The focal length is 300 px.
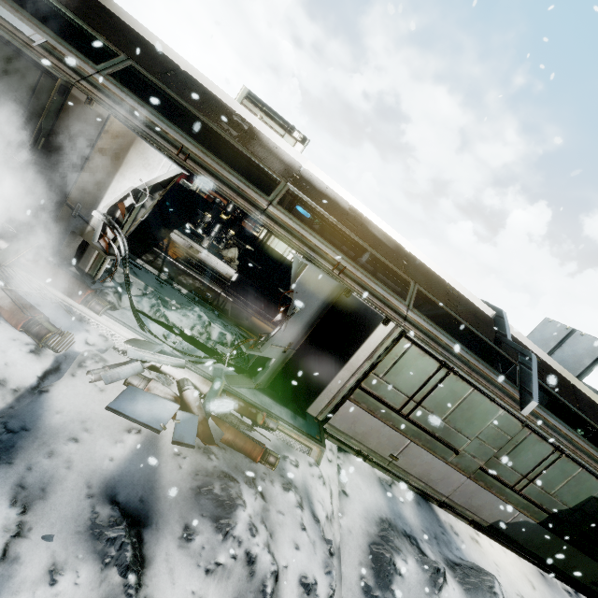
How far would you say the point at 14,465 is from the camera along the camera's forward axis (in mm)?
2914

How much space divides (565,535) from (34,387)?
38.5ft

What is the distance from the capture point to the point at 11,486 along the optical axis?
2764 mm

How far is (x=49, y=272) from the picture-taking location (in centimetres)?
481

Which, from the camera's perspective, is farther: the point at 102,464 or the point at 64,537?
the point at 102,464

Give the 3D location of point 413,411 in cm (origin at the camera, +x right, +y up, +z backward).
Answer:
(245, -241, -640)

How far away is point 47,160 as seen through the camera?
5.12 m

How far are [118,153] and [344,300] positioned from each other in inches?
177

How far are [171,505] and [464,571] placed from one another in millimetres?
5440

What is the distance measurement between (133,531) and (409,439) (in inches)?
219

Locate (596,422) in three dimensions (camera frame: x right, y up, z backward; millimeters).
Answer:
(9168, -3814, -9211)

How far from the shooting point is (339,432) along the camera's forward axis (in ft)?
21.4

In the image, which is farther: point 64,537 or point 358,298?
point 358,298

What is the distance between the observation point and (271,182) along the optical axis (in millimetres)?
11242

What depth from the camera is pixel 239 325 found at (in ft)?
29.7

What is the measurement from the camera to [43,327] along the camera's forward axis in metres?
4.00

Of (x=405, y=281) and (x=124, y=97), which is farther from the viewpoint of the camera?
(x=405, y=281)

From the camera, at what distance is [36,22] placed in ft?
16.2

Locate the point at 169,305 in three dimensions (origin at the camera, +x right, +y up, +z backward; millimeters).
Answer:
(-2844, -133, -6570)

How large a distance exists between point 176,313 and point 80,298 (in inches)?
70.4

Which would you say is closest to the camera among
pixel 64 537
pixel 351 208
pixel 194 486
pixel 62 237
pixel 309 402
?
pixel 64 537

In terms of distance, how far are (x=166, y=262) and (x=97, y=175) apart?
5061 mm

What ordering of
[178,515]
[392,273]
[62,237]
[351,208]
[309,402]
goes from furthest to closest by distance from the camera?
[392,273] > [351,208] > [309,402] > [62,237] > [178,515]
